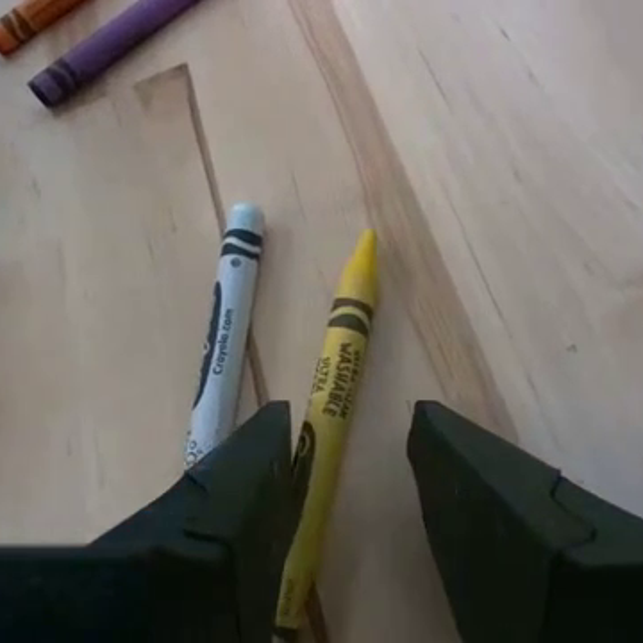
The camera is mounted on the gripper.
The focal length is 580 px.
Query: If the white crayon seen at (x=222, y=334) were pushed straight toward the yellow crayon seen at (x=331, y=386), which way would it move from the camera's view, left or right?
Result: Right
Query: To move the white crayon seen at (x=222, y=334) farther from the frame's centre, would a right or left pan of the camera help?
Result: Right
